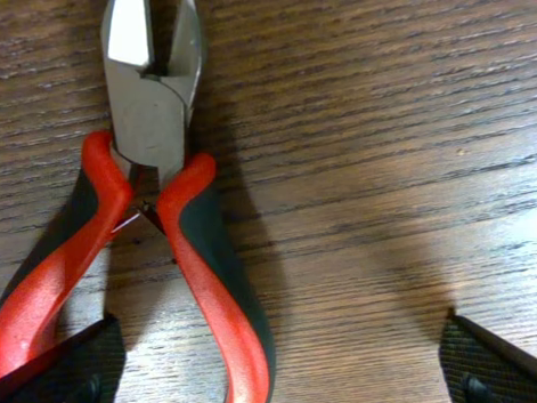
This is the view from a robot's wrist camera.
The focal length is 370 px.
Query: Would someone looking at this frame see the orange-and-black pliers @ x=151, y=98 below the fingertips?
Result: no
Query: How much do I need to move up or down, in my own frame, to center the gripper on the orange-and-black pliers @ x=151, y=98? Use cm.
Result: up: 6.1 centimeters
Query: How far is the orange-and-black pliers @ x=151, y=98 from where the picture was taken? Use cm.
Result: approx. 6.1 centimeters
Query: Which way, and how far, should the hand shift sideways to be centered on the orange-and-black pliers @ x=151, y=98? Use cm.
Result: left: 2.1 centimeters
